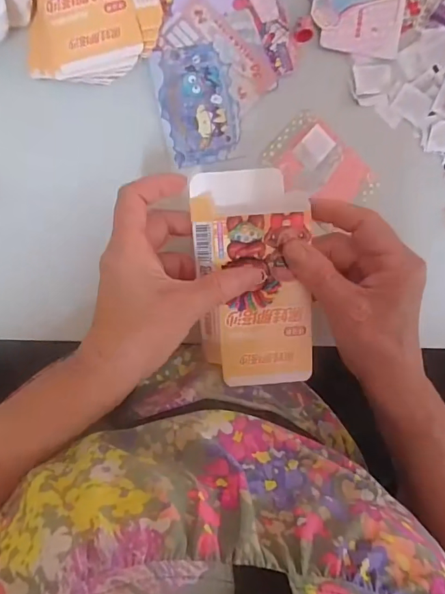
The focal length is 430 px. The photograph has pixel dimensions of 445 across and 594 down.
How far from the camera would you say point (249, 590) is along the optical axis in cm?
17.5

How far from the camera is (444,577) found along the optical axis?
0.712 feet

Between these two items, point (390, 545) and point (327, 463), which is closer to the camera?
point (390, 545)

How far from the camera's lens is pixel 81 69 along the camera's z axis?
0.31 metres

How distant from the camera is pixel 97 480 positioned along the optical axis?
0.21 m

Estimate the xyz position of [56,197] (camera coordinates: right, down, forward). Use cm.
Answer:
(-13.3, -7.9, 33.6)

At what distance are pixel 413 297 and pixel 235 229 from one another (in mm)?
120

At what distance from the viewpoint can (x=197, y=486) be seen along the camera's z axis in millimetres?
219

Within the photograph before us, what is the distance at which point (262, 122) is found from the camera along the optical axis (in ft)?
1.12

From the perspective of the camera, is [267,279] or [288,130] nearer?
[267,279]

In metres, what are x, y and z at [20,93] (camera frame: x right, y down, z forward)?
(-0.149, -0.149, 0.313)

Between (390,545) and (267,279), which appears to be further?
(267,279)

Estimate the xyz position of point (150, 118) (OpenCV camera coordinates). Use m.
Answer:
(-0.056, -0.137, 0.330)

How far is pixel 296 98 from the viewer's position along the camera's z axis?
0.34 m

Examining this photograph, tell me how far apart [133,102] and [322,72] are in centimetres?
15.1

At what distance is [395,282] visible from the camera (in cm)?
27.1

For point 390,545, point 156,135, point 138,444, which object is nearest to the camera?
point 390,545

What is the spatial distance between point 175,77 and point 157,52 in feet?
0.07

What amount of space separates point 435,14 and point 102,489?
42.3 centimetres

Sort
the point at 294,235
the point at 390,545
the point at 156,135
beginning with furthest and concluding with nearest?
the point at 156,135, the point at 294,235, the point at 390,545

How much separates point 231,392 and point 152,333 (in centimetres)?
8.4

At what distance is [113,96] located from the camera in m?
0.32

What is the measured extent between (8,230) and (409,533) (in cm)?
34.0
